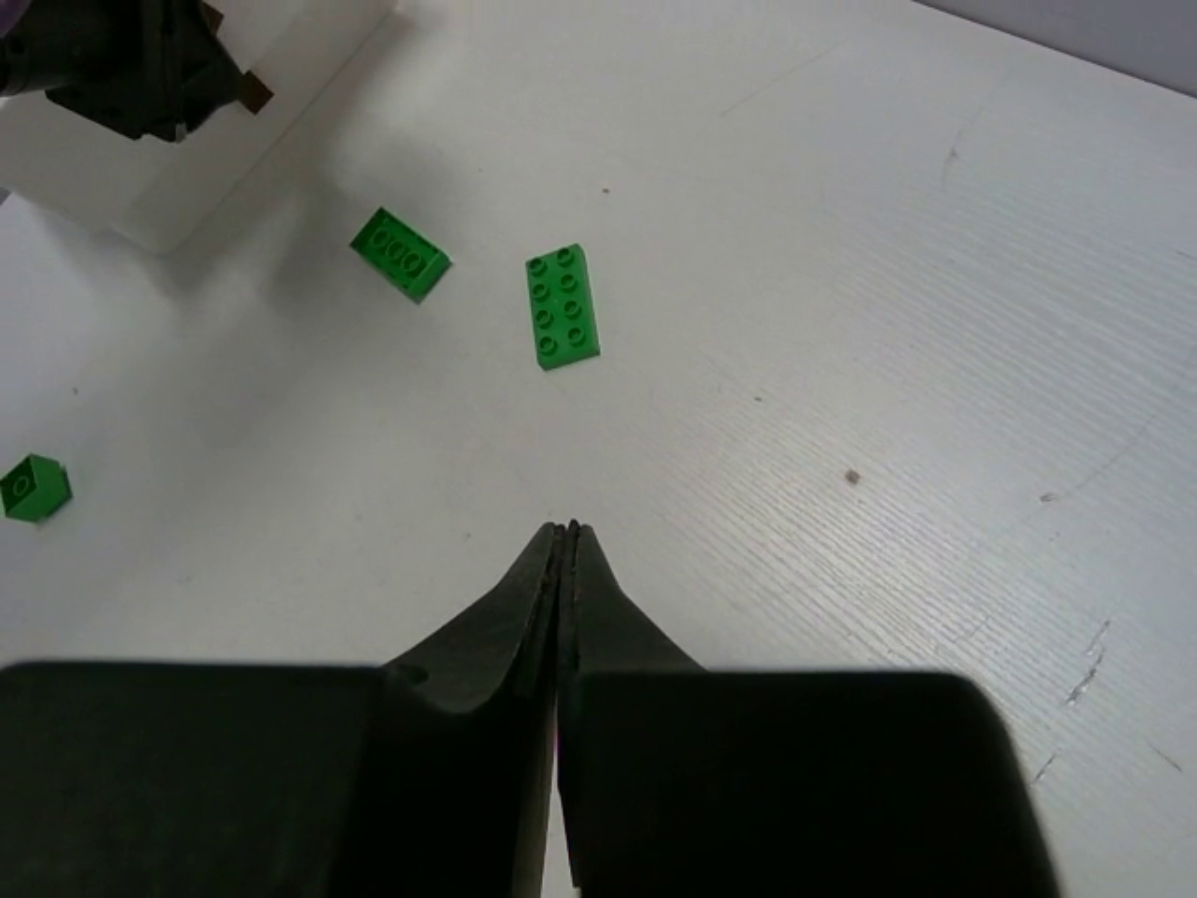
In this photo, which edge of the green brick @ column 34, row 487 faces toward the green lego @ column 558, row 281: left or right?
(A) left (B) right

(B) right

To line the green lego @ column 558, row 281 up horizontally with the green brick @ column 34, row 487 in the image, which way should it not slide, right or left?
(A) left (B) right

(B) right

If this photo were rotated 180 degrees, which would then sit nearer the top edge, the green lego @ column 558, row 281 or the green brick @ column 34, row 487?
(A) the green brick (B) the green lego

(A) the green brick

